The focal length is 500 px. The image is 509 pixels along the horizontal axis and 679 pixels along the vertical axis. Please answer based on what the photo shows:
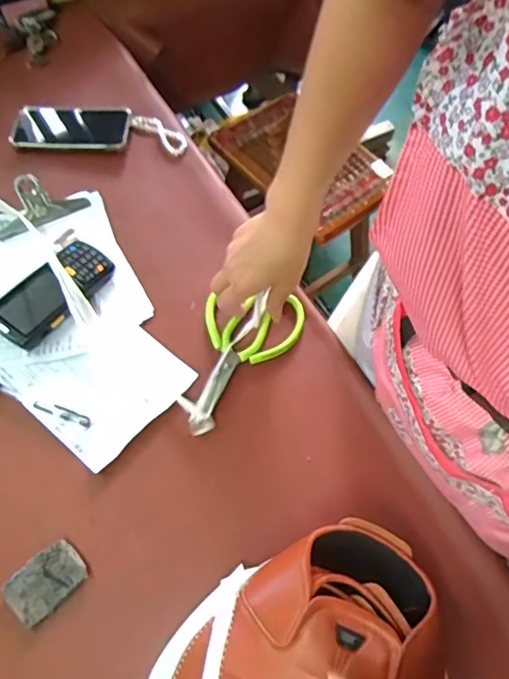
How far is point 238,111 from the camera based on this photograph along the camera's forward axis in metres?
1.839

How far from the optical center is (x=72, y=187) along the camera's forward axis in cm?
68.5

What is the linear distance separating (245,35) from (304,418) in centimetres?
88.2

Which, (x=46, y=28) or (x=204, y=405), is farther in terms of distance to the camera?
(x=46, y=28)

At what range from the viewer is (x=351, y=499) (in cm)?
51.5

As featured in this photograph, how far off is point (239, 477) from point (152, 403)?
0.126 m

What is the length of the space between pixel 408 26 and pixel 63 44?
684mm

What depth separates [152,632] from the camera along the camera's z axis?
45.9 centimetres

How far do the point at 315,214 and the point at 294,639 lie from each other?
0.370m

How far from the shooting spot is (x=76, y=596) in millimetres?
472

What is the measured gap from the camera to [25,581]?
0.473m

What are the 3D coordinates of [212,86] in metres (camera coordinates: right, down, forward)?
(-0.091, -0.554, 1.114)

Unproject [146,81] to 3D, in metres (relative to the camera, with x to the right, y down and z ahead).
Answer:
(-0.172, -0.410, 0.812)

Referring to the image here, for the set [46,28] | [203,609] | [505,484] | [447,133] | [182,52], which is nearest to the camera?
[447,133]

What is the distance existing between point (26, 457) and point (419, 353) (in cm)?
41.3

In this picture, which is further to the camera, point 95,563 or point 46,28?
point 46,28

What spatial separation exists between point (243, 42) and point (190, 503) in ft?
3.186

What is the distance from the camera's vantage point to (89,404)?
556 mm

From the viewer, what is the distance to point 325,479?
20.65 inches

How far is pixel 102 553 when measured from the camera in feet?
1.609

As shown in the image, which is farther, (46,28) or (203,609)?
(46,28)

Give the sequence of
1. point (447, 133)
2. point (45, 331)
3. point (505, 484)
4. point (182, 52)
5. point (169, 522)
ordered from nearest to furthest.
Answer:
point (447, 133) < point (505, 484) < point (169, 522) < point (45, 331) < point (182, 52)

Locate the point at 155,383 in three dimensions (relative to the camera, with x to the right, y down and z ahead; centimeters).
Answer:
(-11.1, 5.0, 57.0)
